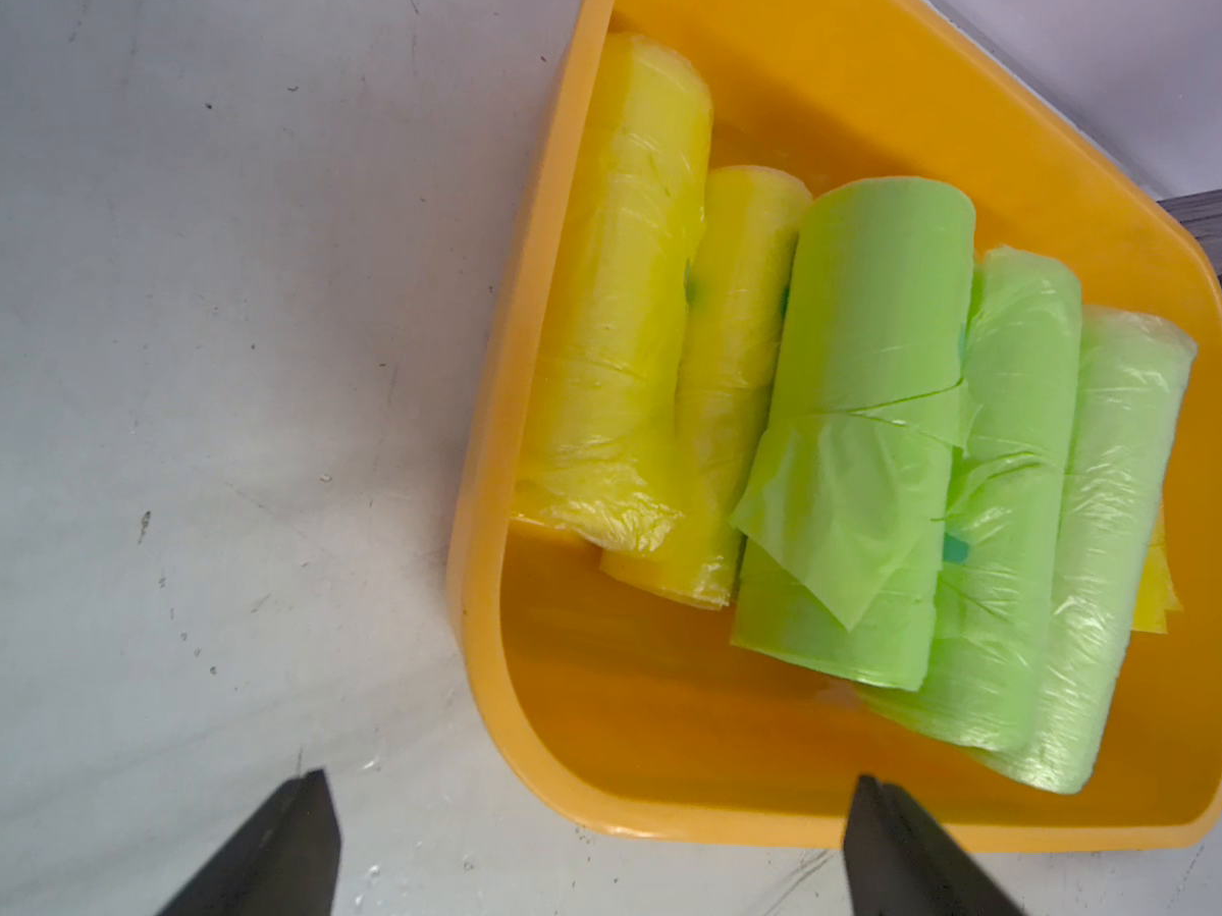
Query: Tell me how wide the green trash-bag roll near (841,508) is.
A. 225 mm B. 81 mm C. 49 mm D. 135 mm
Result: C
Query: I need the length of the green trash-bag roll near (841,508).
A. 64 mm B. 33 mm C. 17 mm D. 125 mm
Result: D
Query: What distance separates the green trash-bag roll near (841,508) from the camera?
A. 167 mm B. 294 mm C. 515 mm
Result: A
